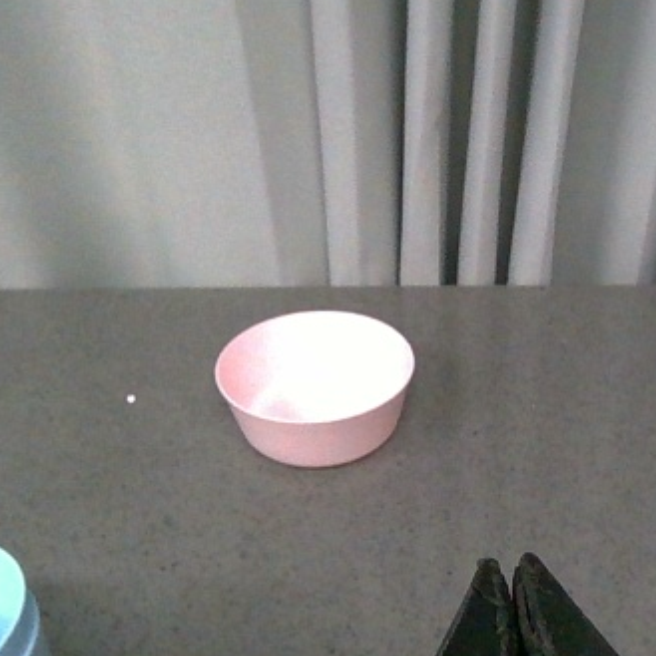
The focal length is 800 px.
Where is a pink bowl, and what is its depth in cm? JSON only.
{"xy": [312, 381], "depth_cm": 53.0}
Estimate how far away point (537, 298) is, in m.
0.65
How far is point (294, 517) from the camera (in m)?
0.44
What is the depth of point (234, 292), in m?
0.65
